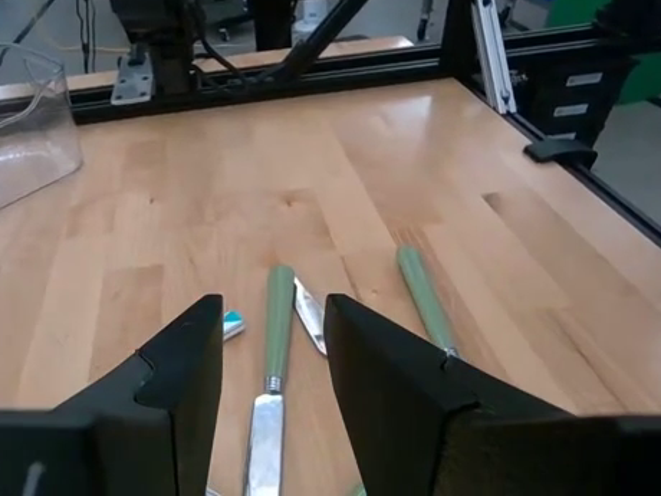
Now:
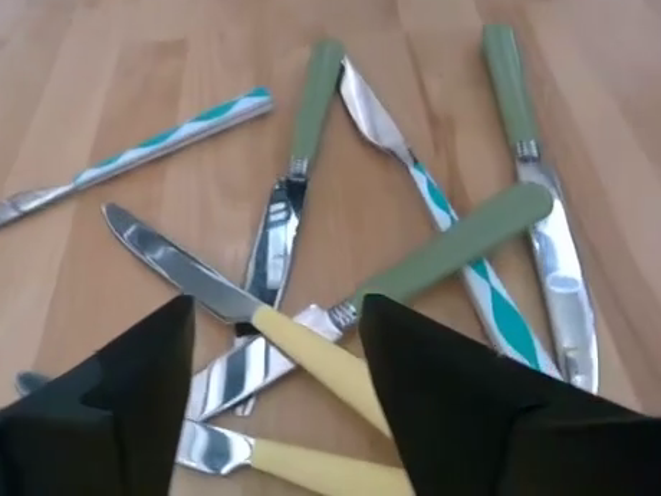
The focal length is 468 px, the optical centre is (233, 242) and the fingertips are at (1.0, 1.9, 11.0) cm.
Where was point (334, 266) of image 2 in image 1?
[318, 473]
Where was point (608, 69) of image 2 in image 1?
[493, 281]
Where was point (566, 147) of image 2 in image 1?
[478, 351]
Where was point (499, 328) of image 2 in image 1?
out of view
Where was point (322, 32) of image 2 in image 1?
[274, 255]
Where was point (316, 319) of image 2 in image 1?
out of view
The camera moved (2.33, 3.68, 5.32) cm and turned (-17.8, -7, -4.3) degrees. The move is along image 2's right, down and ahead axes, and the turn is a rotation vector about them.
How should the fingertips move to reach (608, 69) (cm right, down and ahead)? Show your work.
In image 1: (493, 281)
Lens distortion: small
With the camera's turn undone = (493, 281) rotated by (17.8, 7, 4.3) degrees = (581, 155)
Disparity in y = 155 − 69 = 86 px
Pixels from centre = 155 − 242 = -87 px
Depth = (focal length × move down − pixels from centre × move ahead) / disparity = (468 × 3.68 − (-87) × 5.32) / 86 = (1722.24 − (-462.84)) / 86 = 2185.08 / 86 = 25.4 cm
Right of the camera ≈ 20.7 cm
Down from the camera ≈ -9.5 cm
Offset = (right, down, depth) − fingertips = (20.7, -9.5, 25.4) − (1.0, 1.9, 11.0) = (19.7, -11.4, 14.4) cm
Between the fingers? no
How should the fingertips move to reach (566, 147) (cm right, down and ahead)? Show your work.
In image 1: (478, 351)
Lens distortion: small
With the camera's turn undone = (478, 351) rotated by (17.8, 7, 4.3) degrees = (543, 227)
Disparity in y = 227 − 147 = 80 px
Pixels from centre = 227 − 242 = -15 px
Depth = (focal length × move down − pixels from centre × move ahead) / disparity = (468 × 3.68 − (-15) × 5.32) / 80 = (1722.24 − (-79.8)) / 80 = 1802.04 / 80 = 22.5 cm
Right of the camera ≈ 16.3 cm
Down from the camera ≈ -4.6 cm
Offset = (right, down, depth) − fingertips = (16.3, -4.6, 22.5) − (1.0, 1.9, 11.0) = (15.3, -6.5, 11.5) cm
Between the fingers? no
